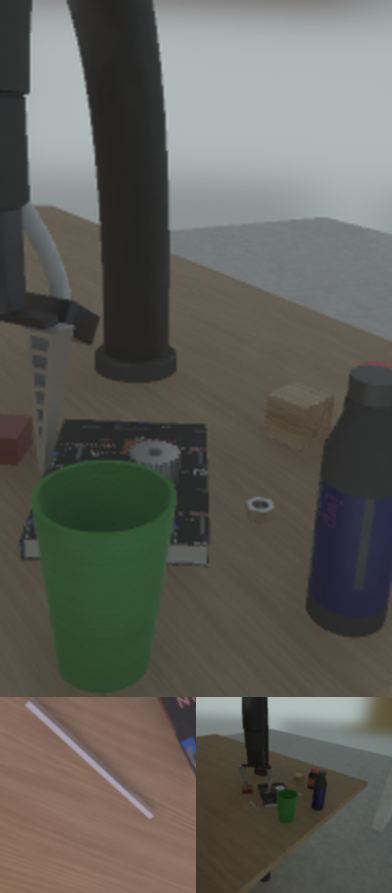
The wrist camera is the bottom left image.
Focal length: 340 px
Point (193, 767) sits 12.7 cm from the camera.
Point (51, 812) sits 16.5 cm from the camera.
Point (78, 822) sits 16.7 cm from the camera.
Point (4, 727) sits 14.3 cm from the camera.
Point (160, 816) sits 16.1 cm from the camera.
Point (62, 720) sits 13.9 cm from the camera.
